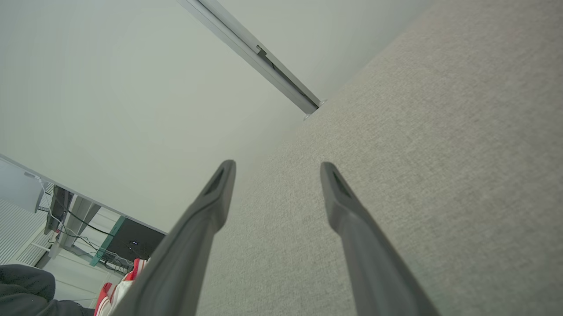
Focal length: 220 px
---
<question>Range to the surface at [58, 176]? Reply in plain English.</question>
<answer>Close to 0.920m.</answer>
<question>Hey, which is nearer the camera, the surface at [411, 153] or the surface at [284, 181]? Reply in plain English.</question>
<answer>The closer one is the surface at [411, 153].</answer>
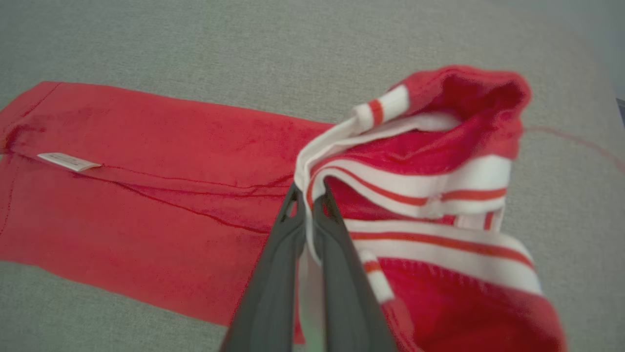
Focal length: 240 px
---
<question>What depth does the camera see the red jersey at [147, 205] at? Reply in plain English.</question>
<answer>0.182m.</answer>
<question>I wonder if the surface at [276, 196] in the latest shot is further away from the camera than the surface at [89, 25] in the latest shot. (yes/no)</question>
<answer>no</answer>
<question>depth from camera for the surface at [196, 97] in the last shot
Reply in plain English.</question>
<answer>About 0.209m.</answer>
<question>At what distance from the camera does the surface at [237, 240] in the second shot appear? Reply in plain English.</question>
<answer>The camera is 0.178m from the surface at [237, 240] in the second shot.</answer>
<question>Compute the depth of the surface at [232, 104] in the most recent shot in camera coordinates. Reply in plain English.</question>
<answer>I'd say 0.208m.</answer>
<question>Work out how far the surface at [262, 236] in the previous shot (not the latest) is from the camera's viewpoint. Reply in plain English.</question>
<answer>I'd estimate 0.281m.</answer>
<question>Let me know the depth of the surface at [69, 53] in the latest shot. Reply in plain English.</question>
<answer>The surface at [69, 53] in the latest shot sits about 0.222m away.</answer>
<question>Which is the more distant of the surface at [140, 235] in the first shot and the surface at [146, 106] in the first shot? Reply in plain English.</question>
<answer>Looks like the surface at [140, 235] in the first shot.</answer>
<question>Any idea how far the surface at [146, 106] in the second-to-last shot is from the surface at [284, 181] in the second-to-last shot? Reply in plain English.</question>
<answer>Just about 0.640m.</answer>
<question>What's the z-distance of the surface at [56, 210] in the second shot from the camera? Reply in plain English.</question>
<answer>0.180m or so.</answer>
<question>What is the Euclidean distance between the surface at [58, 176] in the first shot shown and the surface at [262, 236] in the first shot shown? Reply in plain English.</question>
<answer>Close to 1.163m.</answer>
